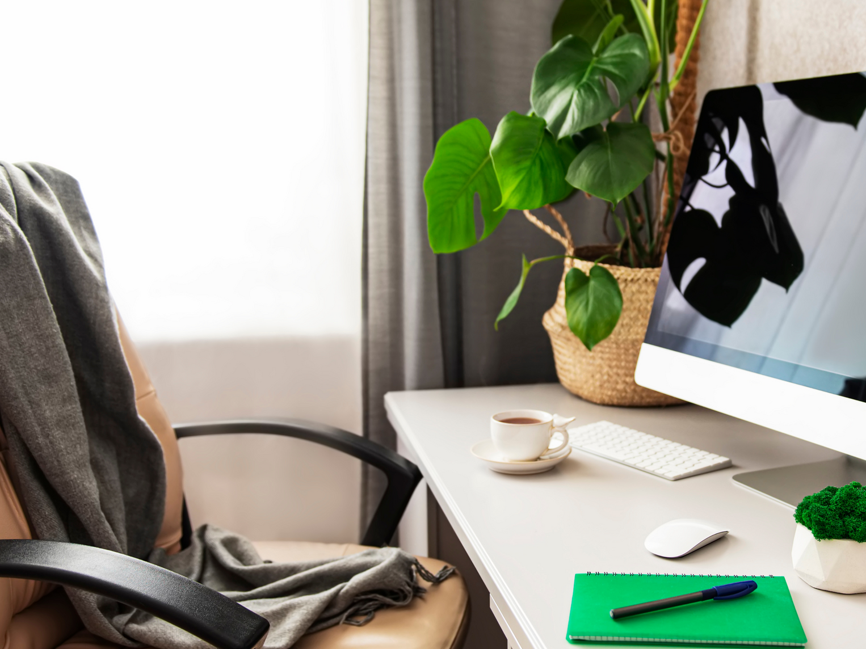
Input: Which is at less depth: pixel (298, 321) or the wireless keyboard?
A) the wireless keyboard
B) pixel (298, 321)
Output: A) the wireless keyboard
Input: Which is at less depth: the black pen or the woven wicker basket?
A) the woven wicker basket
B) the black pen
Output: B) the black pen
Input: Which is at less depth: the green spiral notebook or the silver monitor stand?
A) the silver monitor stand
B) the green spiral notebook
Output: B) the green spiral notebook
